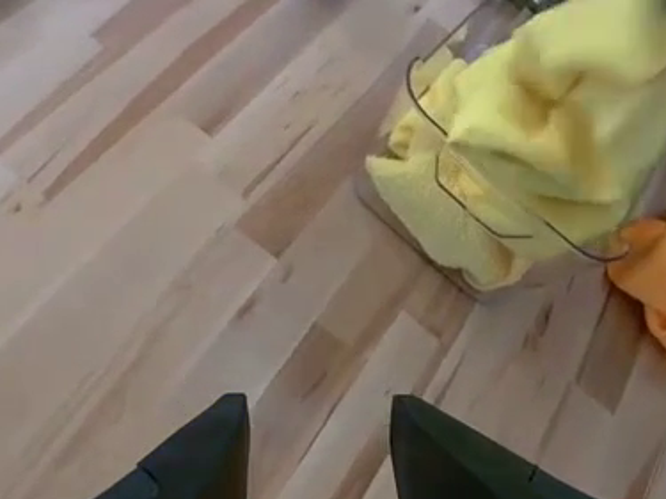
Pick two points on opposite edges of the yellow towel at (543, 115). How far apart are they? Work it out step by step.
Actual span ≈ 13.3 cm
Opposite edges: (502, 43), (609, 230)
Span in the image = √((609 − 502)² + (230 − 43)²) = 215 px
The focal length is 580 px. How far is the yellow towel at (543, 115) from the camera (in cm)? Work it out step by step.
Depth = focal length × actual span ÷ span in the image = 580 × 13.3 ÷ 215 = 35.9 cm
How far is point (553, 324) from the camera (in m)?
0.438
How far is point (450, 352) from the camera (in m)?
0.405
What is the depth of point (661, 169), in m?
0.529
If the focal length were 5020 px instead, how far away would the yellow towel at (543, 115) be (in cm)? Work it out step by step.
Depth = focal length × actual span ÷ span in the image = 5020 × 13.3 ÷ 215 = 310.5 cm
